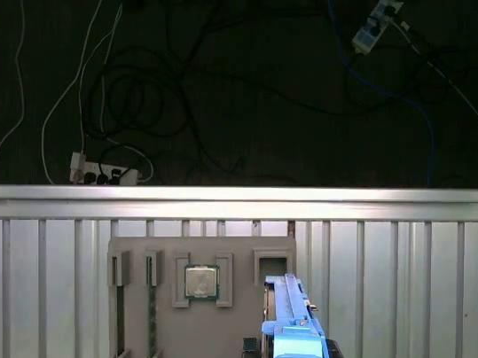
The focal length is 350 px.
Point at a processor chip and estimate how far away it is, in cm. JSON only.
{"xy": [201, 278], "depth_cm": 37.2}
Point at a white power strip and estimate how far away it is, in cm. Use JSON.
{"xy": [81, 166], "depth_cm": 119.0}
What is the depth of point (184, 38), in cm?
119.6
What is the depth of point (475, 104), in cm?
124.3
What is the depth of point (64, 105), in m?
1.197
